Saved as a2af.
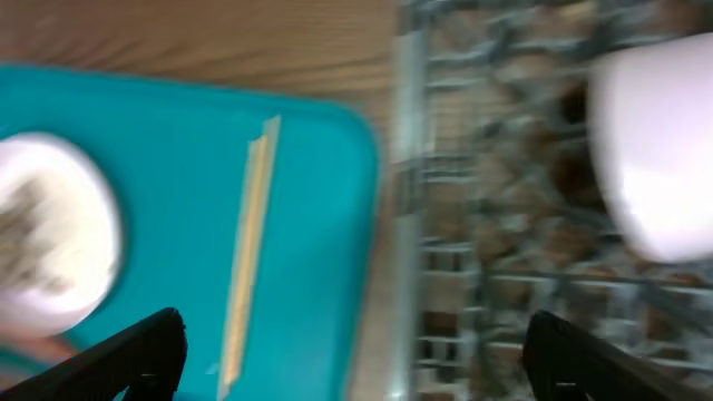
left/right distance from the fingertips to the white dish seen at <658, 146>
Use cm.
right: 12.7
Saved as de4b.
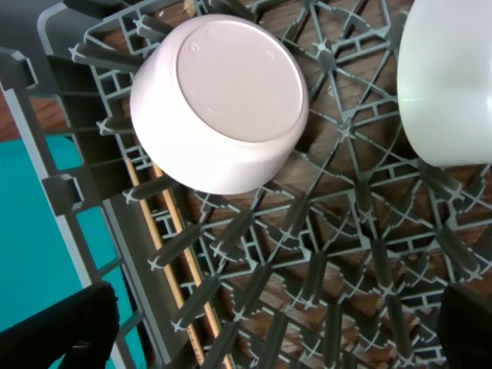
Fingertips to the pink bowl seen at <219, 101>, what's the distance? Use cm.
12.9
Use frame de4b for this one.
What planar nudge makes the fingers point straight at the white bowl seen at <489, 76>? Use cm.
right: 9.7, then up: 5.0
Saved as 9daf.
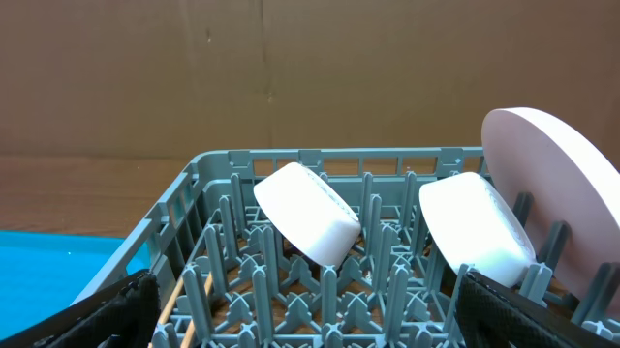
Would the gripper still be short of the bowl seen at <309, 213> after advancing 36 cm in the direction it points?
Nope
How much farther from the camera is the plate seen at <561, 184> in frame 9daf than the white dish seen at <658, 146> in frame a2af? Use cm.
7.2
